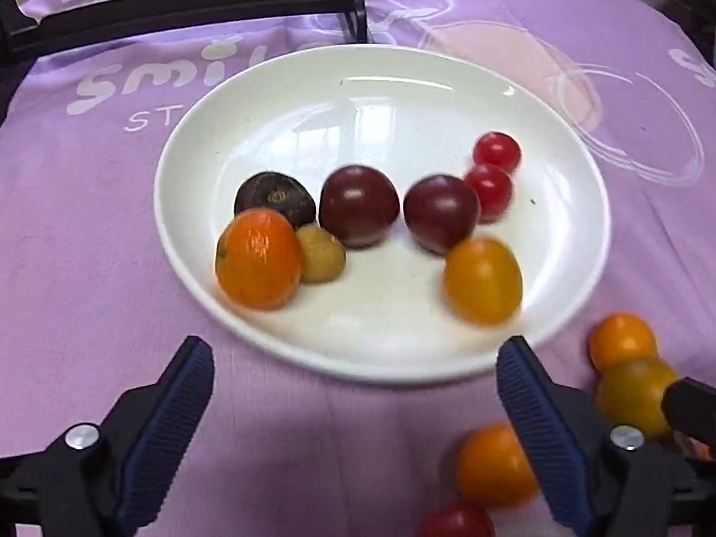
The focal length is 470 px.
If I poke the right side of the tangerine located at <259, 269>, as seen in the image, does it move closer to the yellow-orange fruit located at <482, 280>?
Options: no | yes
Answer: no
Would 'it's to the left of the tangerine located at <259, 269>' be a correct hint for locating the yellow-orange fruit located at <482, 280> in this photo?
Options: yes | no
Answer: no
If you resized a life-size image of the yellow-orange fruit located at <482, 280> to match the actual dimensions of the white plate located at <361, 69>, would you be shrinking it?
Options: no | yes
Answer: no
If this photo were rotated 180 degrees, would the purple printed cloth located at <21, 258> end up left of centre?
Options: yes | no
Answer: no
